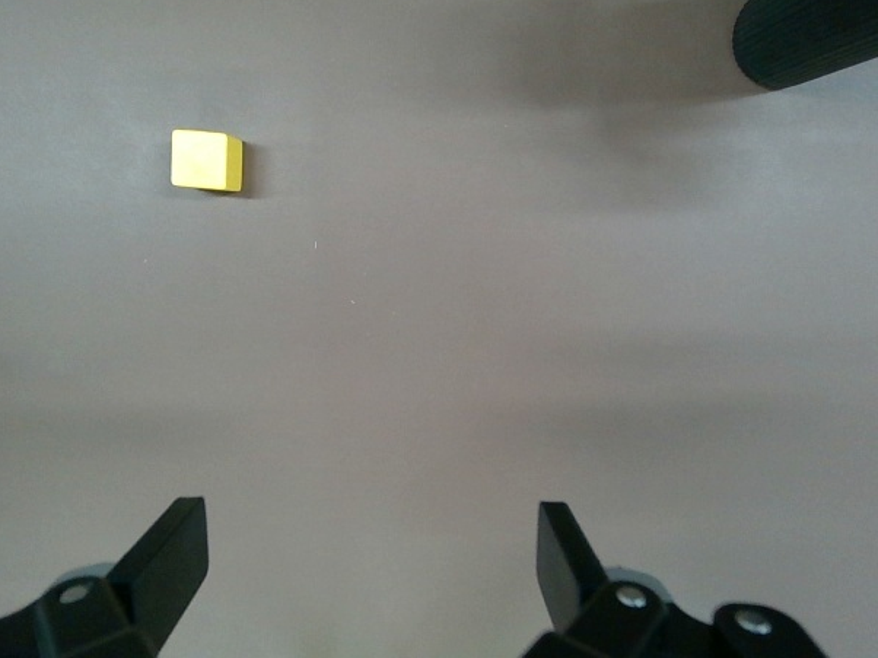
Q: Determine, in the wrist camera frame, whether the TCP must shift up or down to point straight at the yellow block.
A. down
B. up
A: B
Q: How far is the yellow block beyond where the jaws currently end, along the gripper axis?
A. 358 mm
B. 208 mm
A: A
